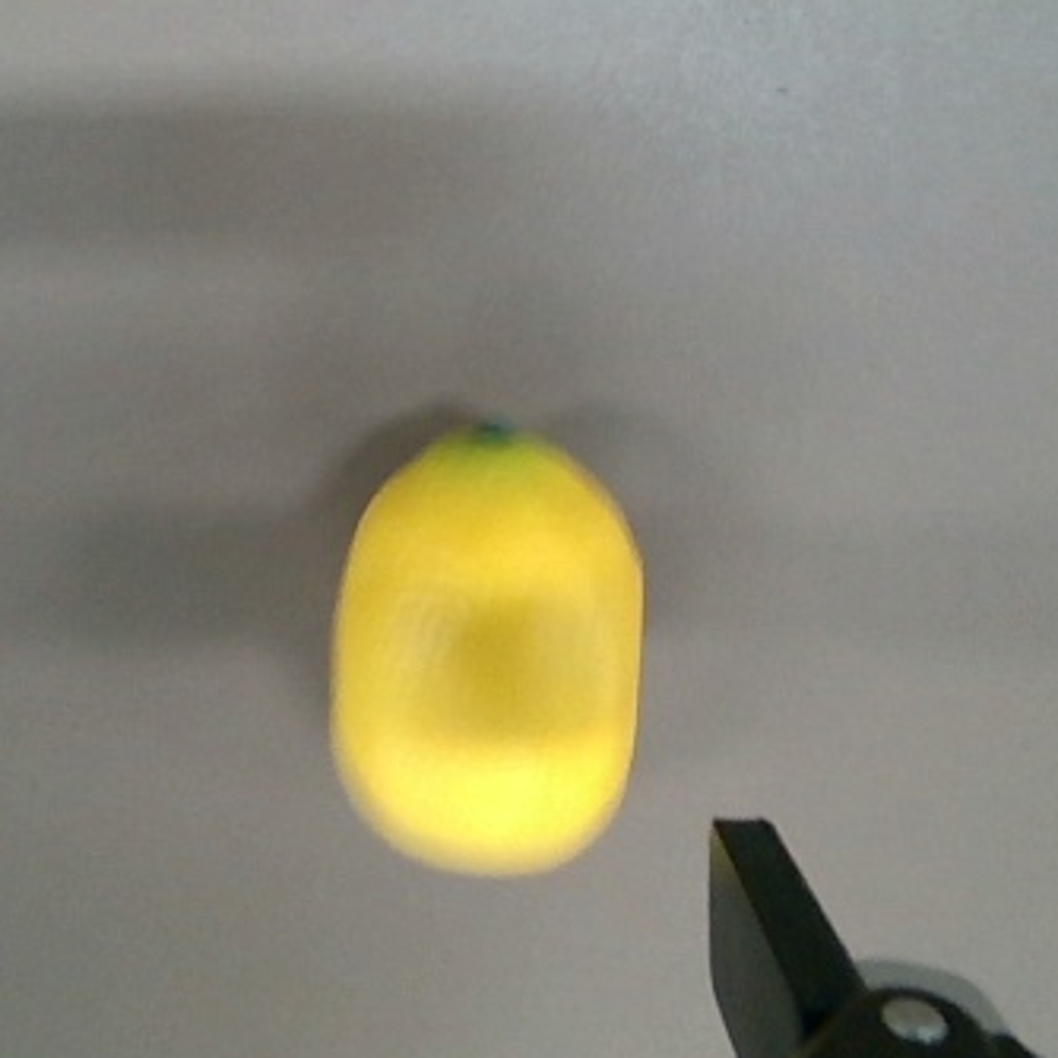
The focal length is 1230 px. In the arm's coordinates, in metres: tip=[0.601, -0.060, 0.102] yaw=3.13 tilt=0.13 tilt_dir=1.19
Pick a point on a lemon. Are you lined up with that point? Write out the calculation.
Lemon: at (495, 597)
Going straight down, the gripper lands at: (380, 655)
Offset right in the image ≈ 0.021 m
Offset up in the image ≈ 0.011 m
Image right, in the arm's axes = (cos(yaw), sin(yaw)) = (cos(3.13), sin(3.13)) = (-1.000, 0.012)
Image up, in the arm's axes = (-sin(yaw), cos(yaw)) = (-0.012, -1.000)
Move = offset right × image right + offset up × image up = 0.021 × (-1.000, 0.012) + 0.011 × (-0.012, -1.000) = (-0.021, -0.011) m
Goal = tip + move = (0.601, -0.060) + (-0.021, -0.011) = (0.580, -0.071) m
Length of the move = √((-0.021)² + (-0.011)²) = 0.024 m
Lined up (within 0.02 m)? 0.024 ≥ 0.02, so no
